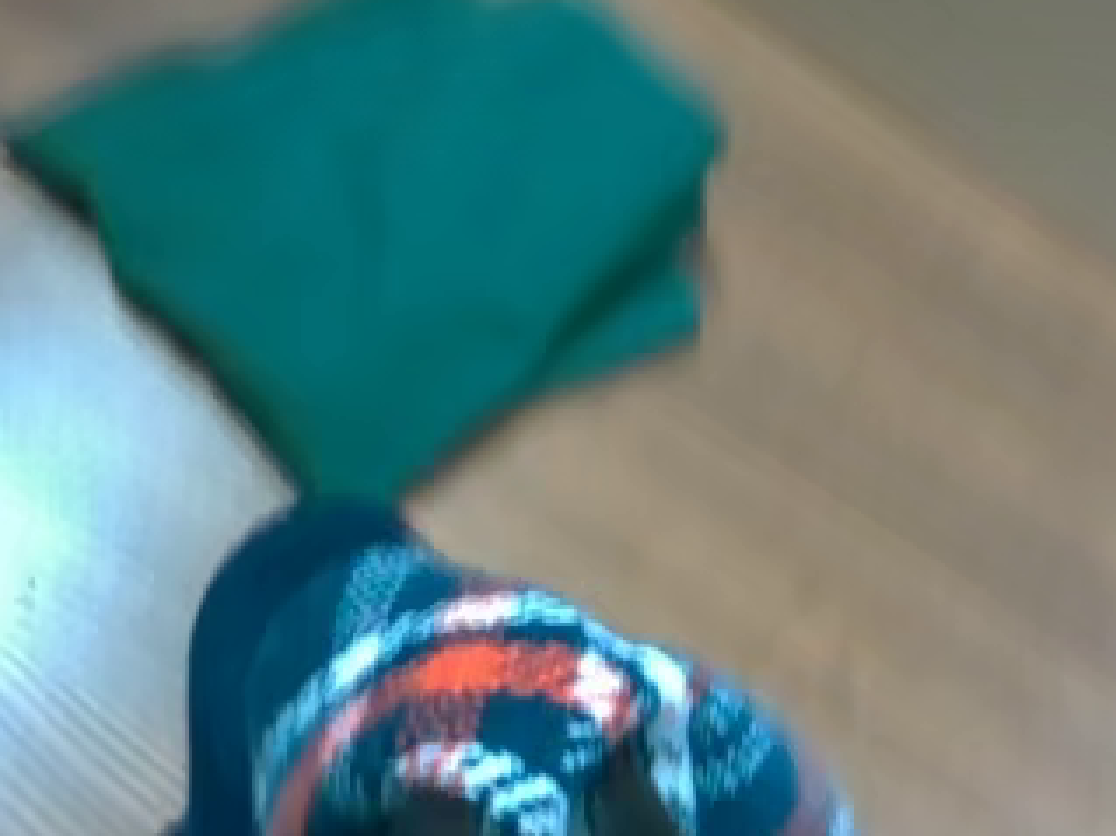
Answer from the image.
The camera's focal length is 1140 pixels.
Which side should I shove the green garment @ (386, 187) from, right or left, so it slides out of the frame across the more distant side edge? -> Left
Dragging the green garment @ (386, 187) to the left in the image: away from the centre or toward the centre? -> Away from the centre
